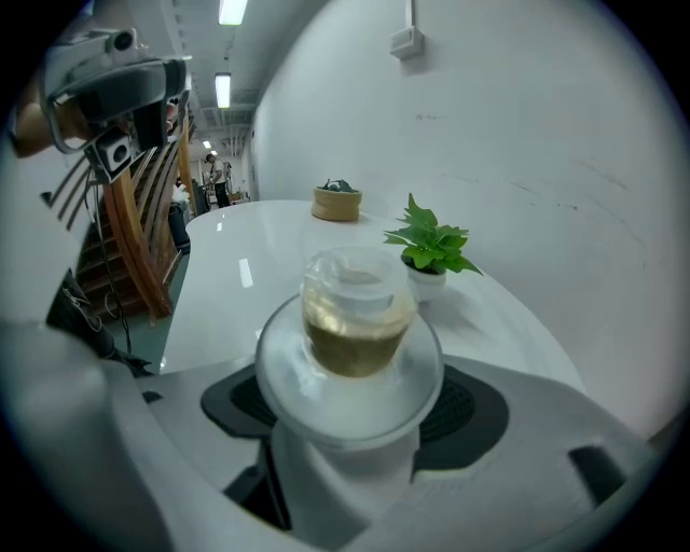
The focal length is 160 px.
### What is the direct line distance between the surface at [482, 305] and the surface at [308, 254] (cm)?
28.4 cm

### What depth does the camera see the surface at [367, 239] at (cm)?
About 35.8 cm from the camera.

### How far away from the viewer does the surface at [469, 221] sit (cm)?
Estimated at 32.2 cm.

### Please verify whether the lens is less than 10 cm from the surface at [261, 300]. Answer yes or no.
no

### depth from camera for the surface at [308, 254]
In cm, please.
27.8 cm or so.

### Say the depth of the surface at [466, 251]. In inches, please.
The surface at [466, 251] sits about 13.6 in away.

